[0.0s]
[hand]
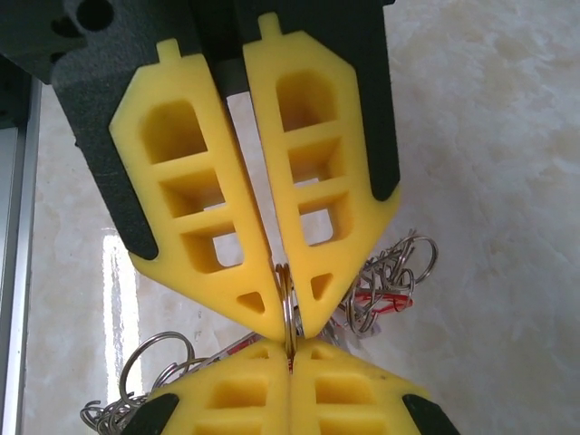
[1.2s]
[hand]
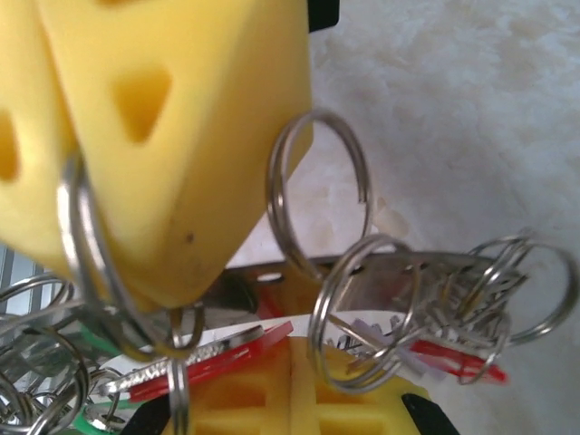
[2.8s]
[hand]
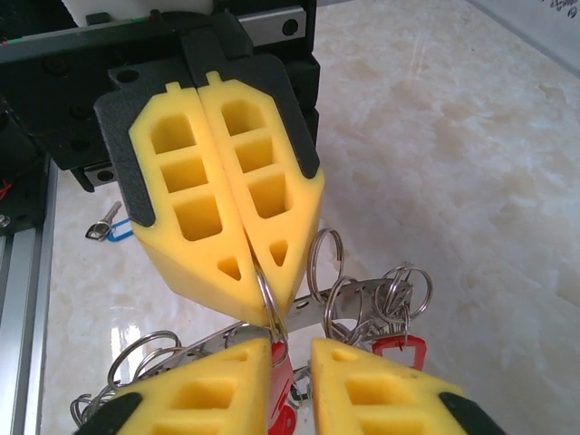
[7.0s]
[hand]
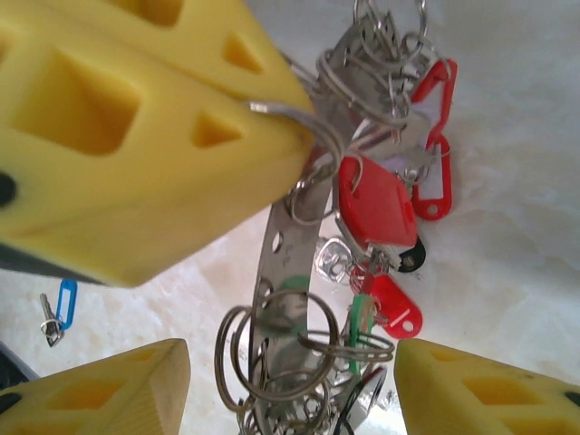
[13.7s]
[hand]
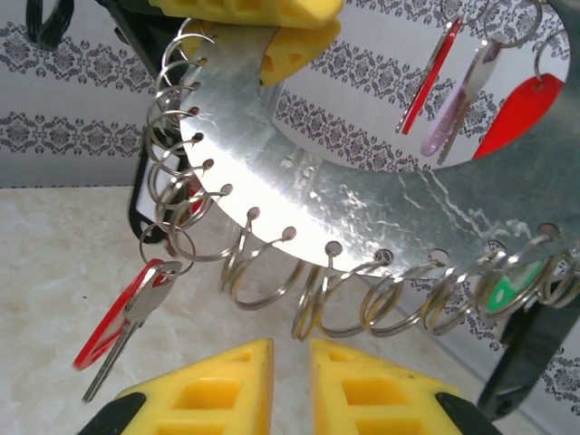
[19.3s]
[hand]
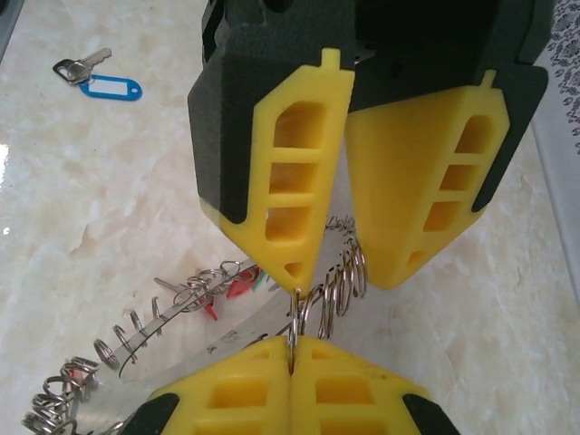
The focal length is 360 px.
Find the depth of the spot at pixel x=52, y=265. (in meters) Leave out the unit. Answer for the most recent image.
0.251
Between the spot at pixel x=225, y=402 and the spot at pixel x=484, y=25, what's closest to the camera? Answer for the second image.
spot at pixel x=225, y=402
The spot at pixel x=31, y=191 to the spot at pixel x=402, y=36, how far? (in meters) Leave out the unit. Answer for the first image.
0.407
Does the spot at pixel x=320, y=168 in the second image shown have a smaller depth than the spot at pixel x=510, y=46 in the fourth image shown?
no
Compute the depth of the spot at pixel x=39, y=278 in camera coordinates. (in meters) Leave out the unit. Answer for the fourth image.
0.348
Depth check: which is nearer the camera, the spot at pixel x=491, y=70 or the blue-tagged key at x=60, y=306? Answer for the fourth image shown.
spot at pixel x=491, y=70
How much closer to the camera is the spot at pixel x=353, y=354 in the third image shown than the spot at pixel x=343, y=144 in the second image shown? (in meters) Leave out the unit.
0.231
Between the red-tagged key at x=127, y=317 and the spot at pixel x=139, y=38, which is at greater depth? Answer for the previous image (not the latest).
spot at pixel x=139, y=38
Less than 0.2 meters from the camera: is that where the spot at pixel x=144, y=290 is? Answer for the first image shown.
no
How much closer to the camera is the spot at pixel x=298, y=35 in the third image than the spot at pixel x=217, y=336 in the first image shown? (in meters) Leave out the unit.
0.134
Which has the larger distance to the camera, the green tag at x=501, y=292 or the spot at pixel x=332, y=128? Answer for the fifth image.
spot at pixel x=332, y=128
